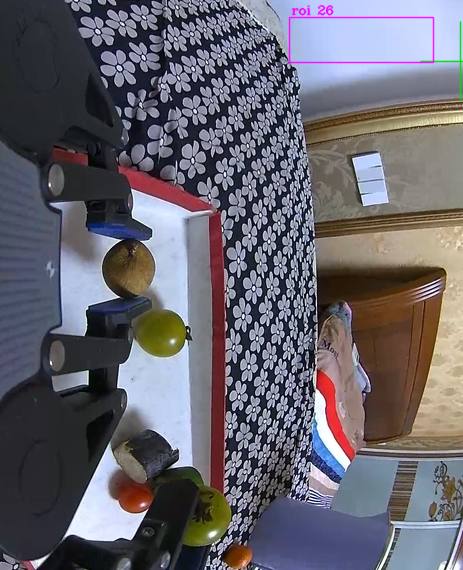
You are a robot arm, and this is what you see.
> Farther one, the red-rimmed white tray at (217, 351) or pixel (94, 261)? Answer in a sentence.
The red-rimmed white tray at (217, 351) lies farther out.
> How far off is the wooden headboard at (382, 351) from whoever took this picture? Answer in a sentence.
The camera is 1.270 m from the wooden headboard at (382, 351).
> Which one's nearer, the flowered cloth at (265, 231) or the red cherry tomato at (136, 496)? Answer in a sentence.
The red cherry tomato is in front.
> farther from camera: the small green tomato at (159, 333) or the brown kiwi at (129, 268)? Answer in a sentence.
I'd go with the small green tomato.
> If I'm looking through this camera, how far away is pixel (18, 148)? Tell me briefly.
0.043 m, roughly.
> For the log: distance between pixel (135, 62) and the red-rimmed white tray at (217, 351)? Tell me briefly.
Around 0.263 m, point to point.
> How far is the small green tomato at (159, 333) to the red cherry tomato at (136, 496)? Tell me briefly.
Best guess: 0.131 m.
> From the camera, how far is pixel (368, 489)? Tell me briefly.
Maybe 2.472 m.
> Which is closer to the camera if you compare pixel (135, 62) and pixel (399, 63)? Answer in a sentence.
That would be pixel (135, 62).
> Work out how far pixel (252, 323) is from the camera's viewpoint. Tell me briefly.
Somewhere near 0.355 m.
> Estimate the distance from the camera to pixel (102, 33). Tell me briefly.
Looks like 0.167 m.
